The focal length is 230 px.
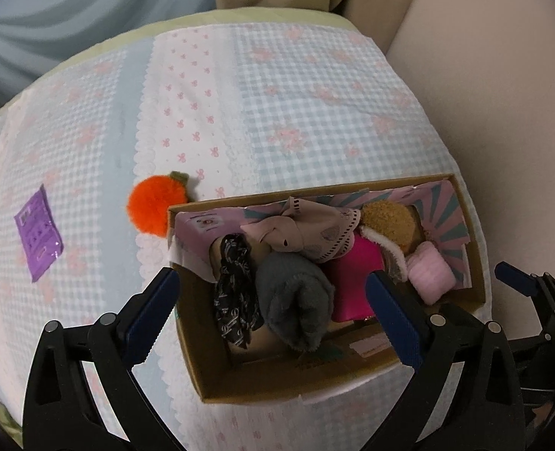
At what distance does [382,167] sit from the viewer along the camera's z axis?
304 millimetres

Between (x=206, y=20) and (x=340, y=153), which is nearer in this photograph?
(x=340, y=153)

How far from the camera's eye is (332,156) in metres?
0.302

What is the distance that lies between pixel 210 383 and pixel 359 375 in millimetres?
125

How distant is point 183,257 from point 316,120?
26.8cm

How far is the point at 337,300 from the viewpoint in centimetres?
22.0

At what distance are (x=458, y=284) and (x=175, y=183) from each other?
363 millimetres

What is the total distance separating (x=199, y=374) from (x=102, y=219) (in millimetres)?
241

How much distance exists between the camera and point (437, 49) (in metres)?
0.385

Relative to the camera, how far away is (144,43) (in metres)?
0.364

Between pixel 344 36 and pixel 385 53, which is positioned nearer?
pixel 344 36

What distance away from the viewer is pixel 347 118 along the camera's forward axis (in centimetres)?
32.4

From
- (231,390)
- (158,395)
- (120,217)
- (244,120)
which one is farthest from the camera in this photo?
(244,120)

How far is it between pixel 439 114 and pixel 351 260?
1.945ft

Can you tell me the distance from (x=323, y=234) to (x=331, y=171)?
136mm

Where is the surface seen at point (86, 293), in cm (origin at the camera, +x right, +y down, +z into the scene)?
(-25.5, 9.5, 22.3)

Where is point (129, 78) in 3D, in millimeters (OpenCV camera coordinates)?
(-297, -290, 325)

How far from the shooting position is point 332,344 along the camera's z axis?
8.77 inches

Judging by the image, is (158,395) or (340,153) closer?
(158,395)

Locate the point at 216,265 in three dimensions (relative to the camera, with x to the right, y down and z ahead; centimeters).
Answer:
(-6.1, 4.1, 22.7)

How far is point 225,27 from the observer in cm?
38.8

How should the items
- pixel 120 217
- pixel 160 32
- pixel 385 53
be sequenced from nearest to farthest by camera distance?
pixel 120 217 → pixel 160 32 → pixel 385 53

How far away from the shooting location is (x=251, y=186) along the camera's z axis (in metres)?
0.281
